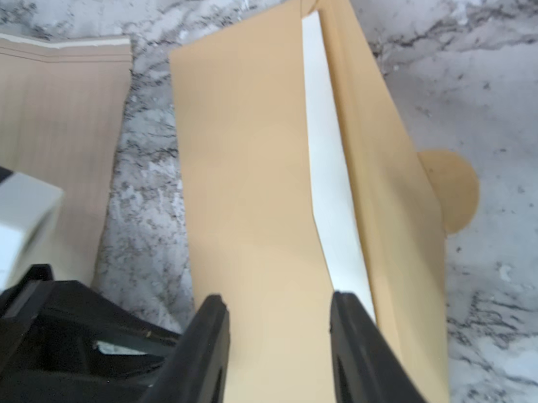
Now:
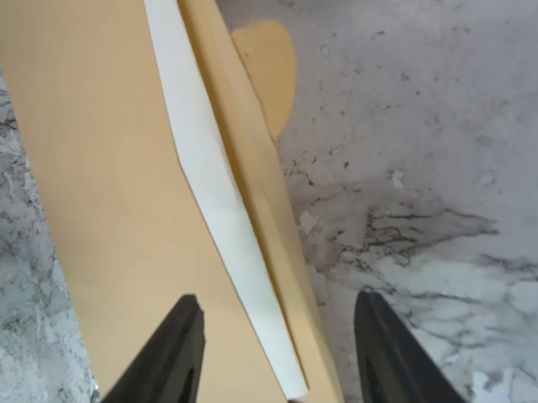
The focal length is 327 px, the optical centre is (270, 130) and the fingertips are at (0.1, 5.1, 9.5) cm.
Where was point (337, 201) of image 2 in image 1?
[446, 278]
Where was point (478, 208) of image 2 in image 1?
out of view
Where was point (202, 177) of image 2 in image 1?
[332, 237]
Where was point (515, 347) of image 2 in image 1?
out of view
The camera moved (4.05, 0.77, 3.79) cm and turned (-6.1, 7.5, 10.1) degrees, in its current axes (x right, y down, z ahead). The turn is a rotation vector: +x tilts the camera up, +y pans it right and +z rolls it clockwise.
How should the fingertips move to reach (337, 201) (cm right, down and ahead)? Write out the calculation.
In image 1: (446, 278)
Lens distortion: small
With the camera's turn undone = (446, 278) rotated by (6.1, -7.5, -10.1) degrees = (407, 205)
Parallax in x = 407 - 337 = 70 px
Pixels from centre = 407 - 270 = 137 px
Depth = (focal length · move right - pixels from centre · move ahead) / parallax = (327 · 4.05 - 137 · 3.79) / 70 = (1324.35 - 519.23) / 70 = 805.12 / 70 = 11.5 cm
Right of the camera ≈ 2.3 cm
Down from the camera ≈ 2.3 cm
From the fingertips = (right, down, depth) - fingertips = (2.3, 2.3, 11.5) - (0.1, 5.1, 9.5) = (2.2, -2.8, 2.0) cm
Is that point where the fingertips would close? no
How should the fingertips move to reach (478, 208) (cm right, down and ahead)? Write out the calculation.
In image 1: out of view, so can't triangulate
Depth by eye ≈ 10.3 cm
Right of the camera ≈ 6.5 cm
Down from the camera ≈ 2.3 cm
From the fingertips = (right, down, depth) - fingertips = (6.5, 2.3, 10.3) - (0.1, 5.1, 9.5) = (6.4, -2.8, 0.8) cm
Is that point where the fingertips would close? no
